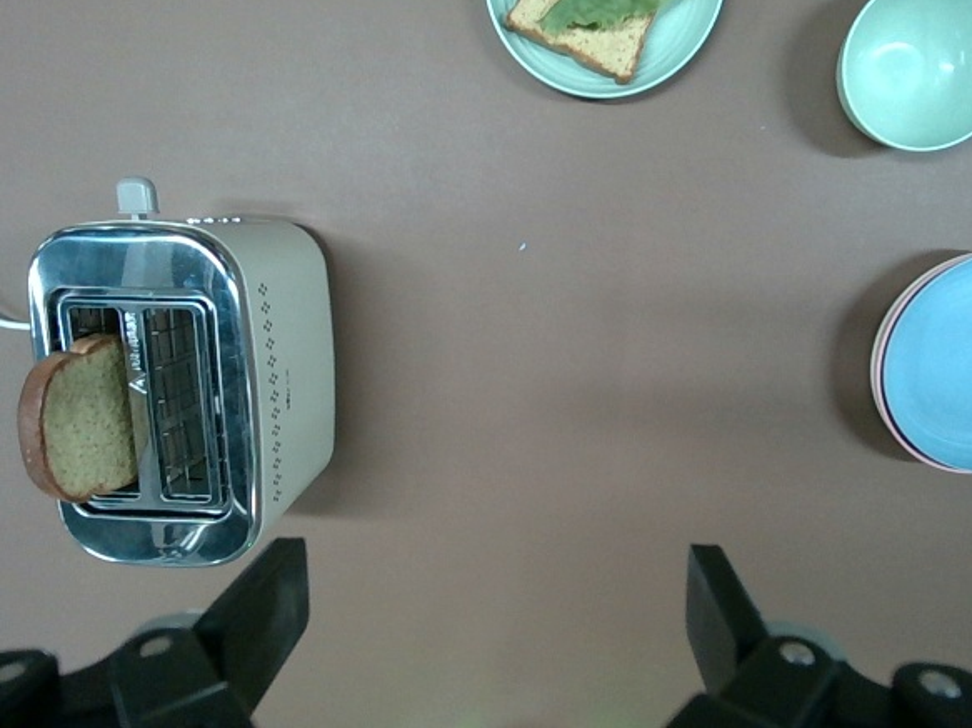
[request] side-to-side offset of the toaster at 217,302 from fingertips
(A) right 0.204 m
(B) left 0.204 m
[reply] B
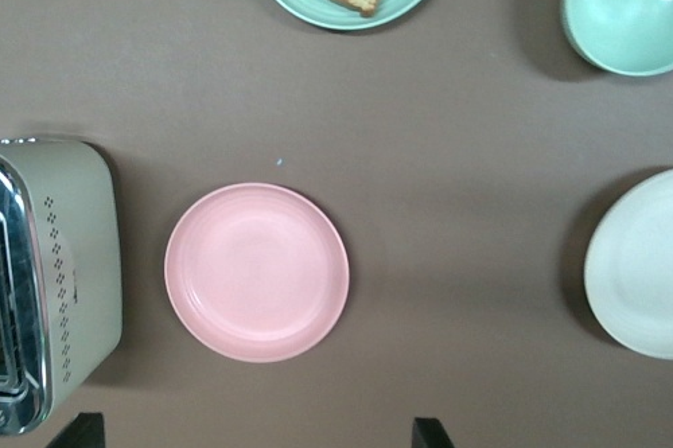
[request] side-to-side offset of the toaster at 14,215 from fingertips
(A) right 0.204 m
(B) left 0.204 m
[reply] B
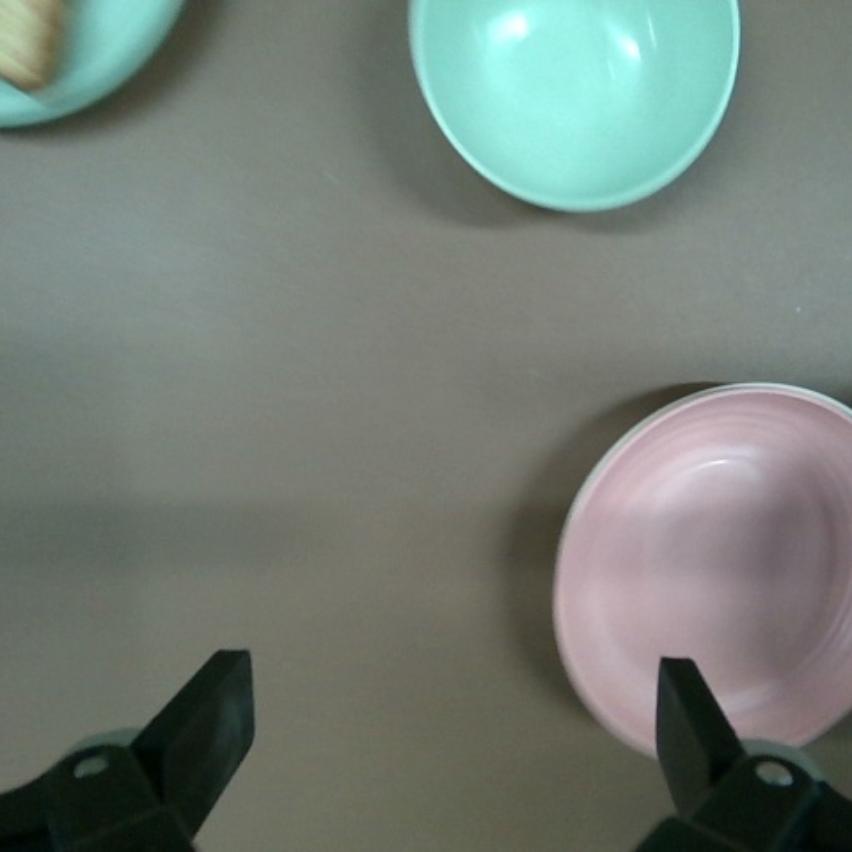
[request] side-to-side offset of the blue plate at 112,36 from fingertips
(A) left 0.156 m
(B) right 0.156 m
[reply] A
